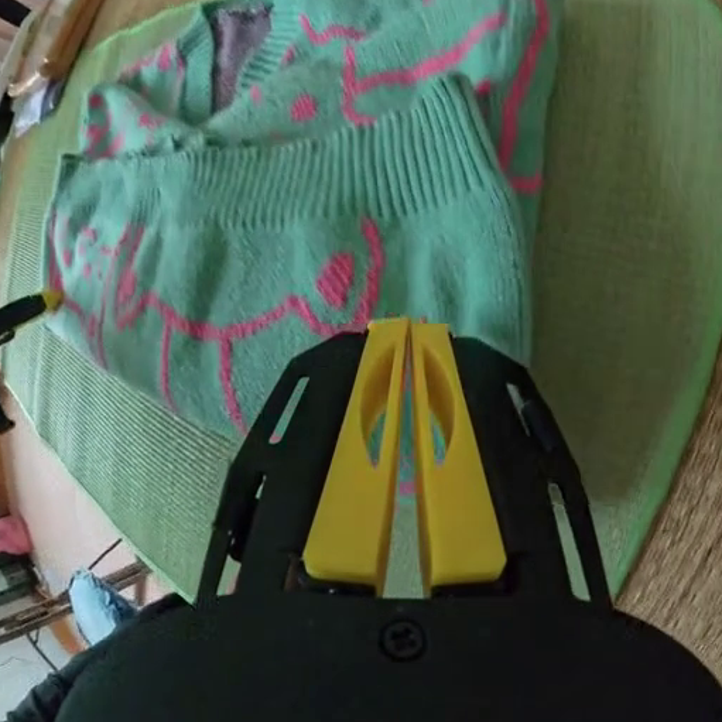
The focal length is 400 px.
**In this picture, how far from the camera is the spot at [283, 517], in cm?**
Around 6.9 cm

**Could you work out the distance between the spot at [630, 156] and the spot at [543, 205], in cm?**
Around 6.7 cm

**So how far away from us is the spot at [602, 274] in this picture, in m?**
Around 0.205 m

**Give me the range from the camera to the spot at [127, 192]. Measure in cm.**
Around 36.8 cm

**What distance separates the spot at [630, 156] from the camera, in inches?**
Around 7.4 in

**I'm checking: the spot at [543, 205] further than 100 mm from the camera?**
Yes

